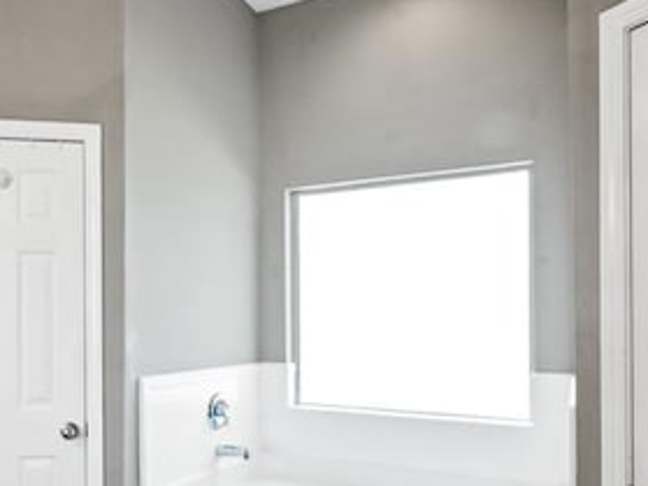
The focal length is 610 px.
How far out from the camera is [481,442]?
2731 millimetres

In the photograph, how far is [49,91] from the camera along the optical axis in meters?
2.18

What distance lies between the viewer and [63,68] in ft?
7.25

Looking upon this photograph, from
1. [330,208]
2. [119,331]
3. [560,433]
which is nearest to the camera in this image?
[119,331]

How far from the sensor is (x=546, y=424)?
106 inches

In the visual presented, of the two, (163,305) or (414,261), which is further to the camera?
(414,261)

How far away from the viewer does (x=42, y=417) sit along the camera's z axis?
2.02 m

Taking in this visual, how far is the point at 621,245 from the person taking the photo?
1.63 metres

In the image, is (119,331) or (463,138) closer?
(119,331)

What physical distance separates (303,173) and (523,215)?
1047 millimetres

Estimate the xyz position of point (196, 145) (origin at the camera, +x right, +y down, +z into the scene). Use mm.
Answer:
(-594, -428, 2758)

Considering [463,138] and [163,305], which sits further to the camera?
[463,138]

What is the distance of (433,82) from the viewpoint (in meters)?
3.07

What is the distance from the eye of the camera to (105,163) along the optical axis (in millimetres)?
2224

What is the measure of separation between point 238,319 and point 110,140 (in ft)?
3.73

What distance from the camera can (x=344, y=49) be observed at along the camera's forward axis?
10.6 ft

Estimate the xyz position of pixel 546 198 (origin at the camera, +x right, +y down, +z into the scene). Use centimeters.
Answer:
(89, -15, 285)

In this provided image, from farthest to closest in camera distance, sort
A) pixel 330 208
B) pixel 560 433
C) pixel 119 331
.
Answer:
pixel 330 208
pixel 560 433
pixel 119 331

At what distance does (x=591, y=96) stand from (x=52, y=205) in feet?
5.54

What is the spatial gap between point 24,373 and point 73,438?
0.30 meters

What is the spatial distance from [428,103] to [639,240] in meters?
1.60

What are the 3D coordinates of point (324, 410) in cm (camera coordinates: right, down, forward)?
(-2, 84, 299)

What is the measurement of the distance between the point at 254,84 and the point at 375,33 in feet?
2.09
